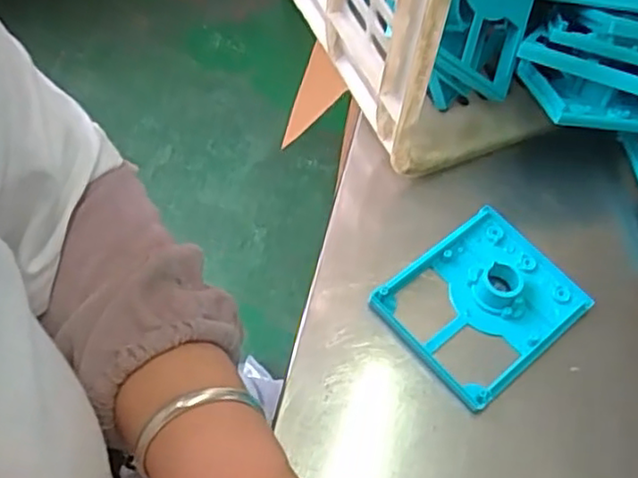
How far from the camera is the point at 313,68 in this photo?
3.281ft

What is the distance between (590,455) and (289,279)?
0.897m

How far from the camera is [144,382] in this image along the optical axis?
0.289 m

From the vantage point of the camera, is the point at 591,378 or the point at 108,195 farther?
the point at 591,378

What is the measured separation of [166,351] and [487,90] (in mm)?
302

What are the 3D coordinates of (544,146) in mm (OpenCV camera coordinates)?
(174, -71, 514)

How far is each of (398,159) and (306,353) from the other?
146 millimetres

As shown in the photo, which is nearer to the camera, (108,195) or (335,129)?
(108,195)

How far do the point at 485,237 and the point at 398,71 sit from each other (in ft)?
0.407

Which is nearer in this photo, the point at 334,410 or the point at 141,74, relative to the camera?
the point at 334,410

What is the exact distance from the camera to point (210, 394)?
0.276 metres

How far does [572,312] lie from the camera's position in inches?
16.73

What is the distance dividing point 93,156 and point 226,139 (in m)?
1.132

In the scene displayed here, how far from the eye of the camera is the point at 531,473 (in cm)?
37.6

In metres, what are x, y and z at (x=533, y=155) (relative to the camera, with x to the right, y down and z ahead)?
(0.164, -0.063, 0.510)

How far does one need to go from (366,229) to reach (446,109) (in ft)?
0.367

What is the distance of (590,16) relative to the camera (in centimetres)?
47.6

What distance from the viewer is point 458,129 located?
0.492 m

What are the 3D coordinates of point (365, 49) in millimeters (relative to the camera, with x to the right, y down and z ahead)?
(32, -127, 461)

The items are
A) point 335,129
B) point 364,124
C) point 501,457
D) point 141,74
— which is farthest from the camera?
point 141,74

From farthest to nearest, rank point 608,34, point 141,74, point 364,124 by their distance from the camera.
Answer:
point 141,74 > point 364,124 > point 608,34

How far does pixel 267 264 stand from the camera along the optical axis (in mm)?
1270

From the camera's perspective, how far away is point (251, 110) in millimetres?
1460
